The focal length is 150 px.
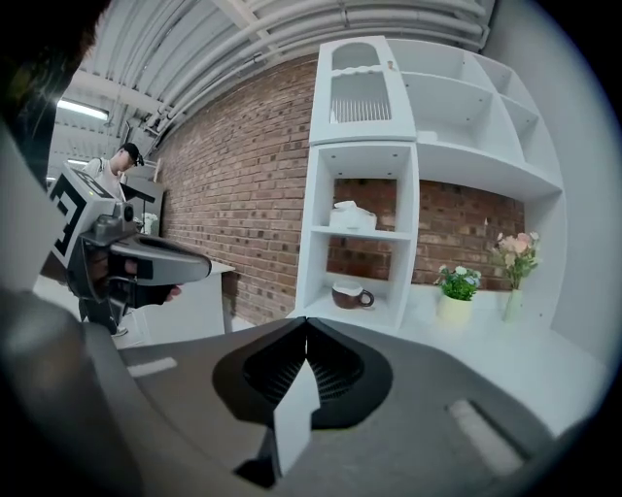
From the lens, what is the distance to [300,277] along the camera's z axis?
41.7 cm

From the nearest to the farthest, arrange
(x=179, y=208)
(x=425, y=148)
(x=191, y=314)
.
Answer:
(x=425, y=148) < (x=191, y=314) < (x=179, y=208)

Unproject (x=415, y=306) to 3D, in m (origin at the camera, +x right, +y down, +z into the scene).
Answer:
(0.399, 0.225, 0.457)

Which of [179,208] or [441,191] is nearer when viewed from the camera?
[441,191]

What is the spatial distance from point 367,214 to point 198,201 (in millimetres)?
1361

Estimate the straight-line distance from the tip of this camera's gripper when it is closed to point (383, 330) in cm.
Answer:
34.1

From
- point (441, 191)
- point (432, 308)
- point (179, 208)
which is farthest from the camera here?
point (179, 208)

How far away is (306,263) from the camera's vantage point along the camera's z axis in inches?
16.05

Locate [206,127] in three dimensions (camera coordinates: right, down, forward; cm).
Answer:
(-105.8, -123.3, 108.9)

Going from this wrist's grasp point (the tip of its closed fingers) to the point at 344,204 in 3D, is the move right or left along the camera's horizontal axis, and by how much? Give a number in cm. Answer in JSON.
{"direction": "right", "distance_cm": 10.9}

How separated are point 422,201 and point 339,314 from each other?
592 millimetres

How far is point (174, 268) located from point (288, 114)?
42.81 inches

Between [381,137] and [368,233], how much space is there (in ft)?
0.855

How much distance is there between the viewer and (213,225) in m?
1.006

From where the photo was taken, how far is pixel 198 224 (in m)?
1.085

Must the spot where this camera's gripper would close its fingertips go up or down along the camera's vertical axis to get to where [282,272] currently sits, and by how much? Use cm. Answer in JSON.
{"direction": "down", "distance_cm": 9.1}

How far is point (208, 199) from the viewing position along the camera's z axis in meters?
1.029

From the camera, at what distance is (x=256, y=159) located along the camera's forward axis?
84.5cm

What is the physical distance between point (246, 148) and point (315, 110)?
0.731 meters

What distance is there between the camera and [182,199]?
47.65 inches

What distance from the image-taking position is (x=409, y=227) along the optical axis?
0.323 meters

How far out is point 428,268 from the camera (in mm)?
544

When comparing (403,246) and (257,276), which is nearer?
(403,246)

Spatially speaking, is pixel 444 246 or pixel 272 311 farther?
pixel 272 311

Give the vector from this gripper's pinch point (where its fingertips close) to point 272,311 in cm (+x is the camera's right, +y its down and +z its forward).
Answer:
(-21.0, 33.8, 72.3)

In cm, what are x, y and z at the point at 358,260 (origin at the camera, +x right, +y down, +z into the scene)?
(22.7, 6.6, 65.3)

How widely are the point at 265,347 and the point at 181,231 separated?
172.9 centimetres
